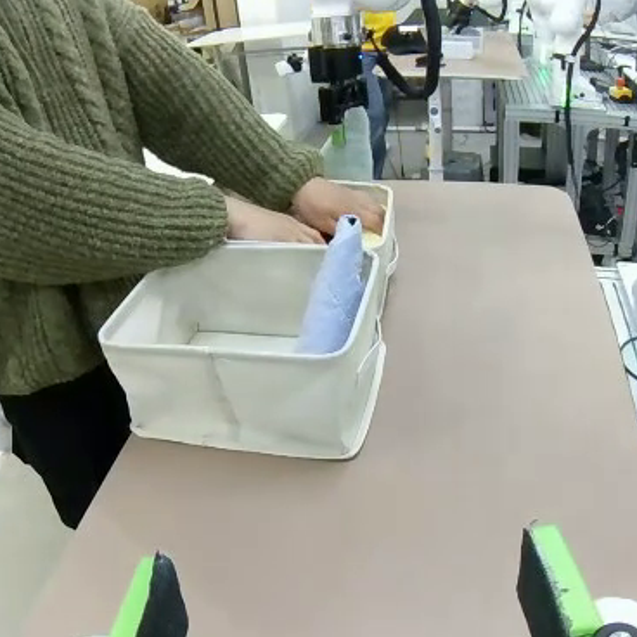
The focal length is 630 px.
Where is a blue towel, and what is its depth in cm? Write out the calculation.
Position in the image: (338, 288)
Edges: (315, 281), (362, 294)
Size in the image = √((362 - 315)² + (294 - 281)²) = 49 px
True size ≈ 5.3 cm
Distance = focal length · true size / size in the image = 630 · 5.3 / 49 = 68.1 cm
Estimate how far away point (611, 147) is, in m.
2.69
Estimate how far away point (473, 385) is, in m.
0.73
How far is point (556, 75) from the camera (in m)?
2.55
